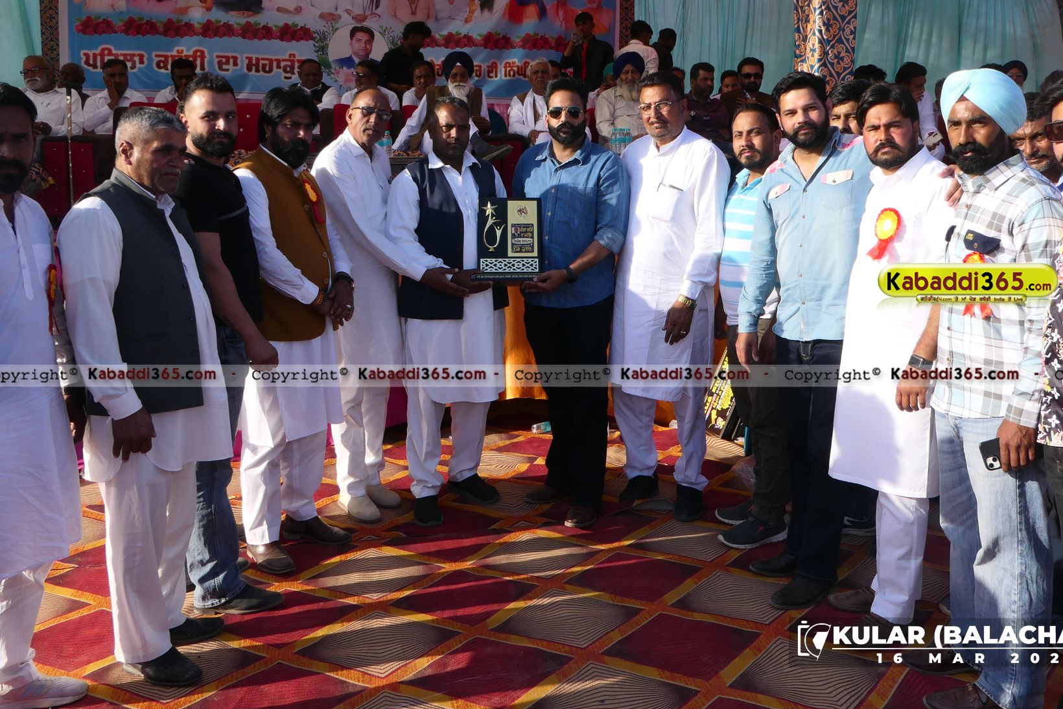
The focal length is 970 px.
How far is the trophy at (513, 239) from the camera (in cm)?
375.0
